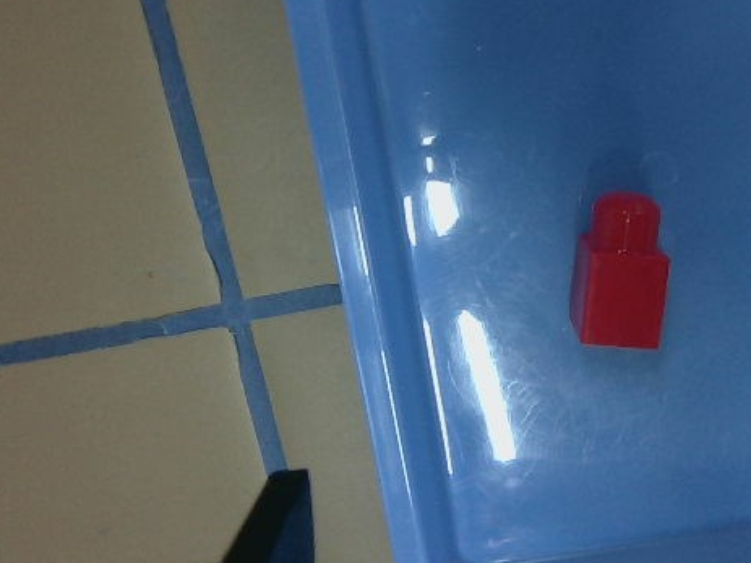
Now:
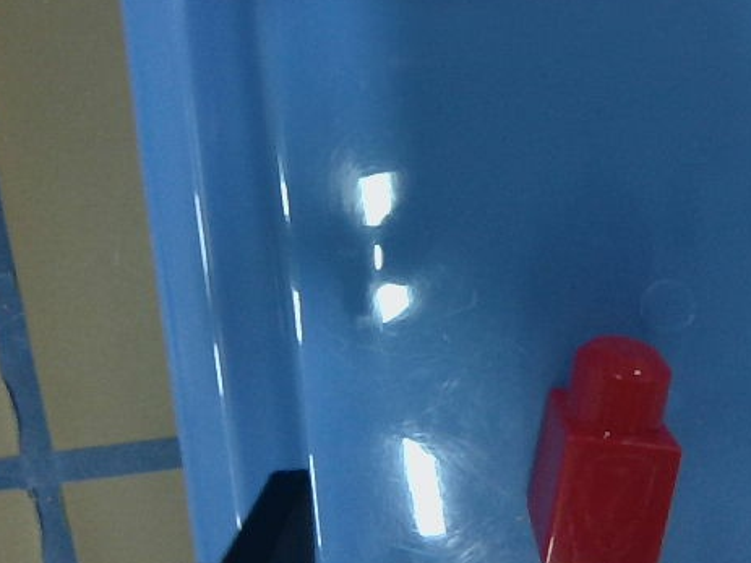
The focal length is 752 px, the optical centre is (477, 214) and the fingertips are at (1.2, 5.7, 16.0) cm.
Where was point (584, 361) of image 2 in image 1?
[600, 207]
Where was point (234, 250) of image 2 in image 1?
[363, 154]
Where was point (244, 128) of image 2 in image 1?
[359, 69]
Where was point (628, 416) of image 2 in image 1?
[632, 239]
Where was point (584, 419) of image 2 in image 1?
[602, 245]
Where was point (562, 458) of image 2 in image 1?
[588, 271]
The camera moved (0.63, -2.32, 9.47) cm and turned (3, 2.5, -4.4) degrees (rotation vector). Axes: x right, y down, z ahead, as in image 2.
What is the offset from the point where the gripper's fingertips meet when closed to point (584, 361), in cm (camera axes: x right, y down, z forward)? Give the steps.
Match in image 1: (600, 207)
Lens distortion: small
With the camera's turn undone = (600, 207) rotated by (-3, -2.5, 4.4) degrees = (565, 254)
Shift in y = 254 - 361 = -107 px
Pixels from centre = 254 - 214 = 40 px
Depth = (focal length * move down - pixels from centre * move ahead) / shift = (752 * (-2.32) - 40 * 9.47) / (-107) = (-1744.64 - 378.8) / (-107) = -2123.44 / (-107) = 19.8 cm
Right of the camera = (x - centre x) * depth / focal length = (584 - 477) * 19.8 / 752 = 2.8 cm
Down from the camera = (y - centre y) * depth / focal length = (361 - 214) * 19.8 / 752 = 3.9 cm
From the fingertips = (right, down, depth) - fingertips = (2.8, 3.9, 19.8) - (1.2, 5.7, 16.0) = (1.6, -1.8, 3.8) cm
Between the fingers? no
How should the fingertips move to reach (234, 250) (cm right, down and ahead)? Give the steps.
Match in image 1: (363, 154)
Lens distortion: small
With the camera's turn undone = (363, 154) rotated by (-3, -2.5, 4.4) degrees = (333, 183)
Shift in x = 333 - 234 = 99 px
Pixels from centre = 333 - 477 = -144 px
Depth = (focal length * move right - pixels from centre * move ahead) / shift = (752 * 0.63 - (-144) * 9.47) / 99 = (473.76 - (-1363.68)) / 99 = 1837.44 / 99 = 18.6 cm
Right of the camera = (x - centre x) * depth / focal length = (234 - 477) * 18.6 / 752 = -6.0 cm
Down from the camera = (y - centre y) * depth / focal length = (250 - 214) * 18.6 / 752 = 0.9 cm
From the fingertips = (right, down, depth) - fingertips = (-6.0, 0.9, 18.6) - (1.2, 5.7, 16.0) = (-7.2, -4.8, 2.6) cm
Between the fingers? no
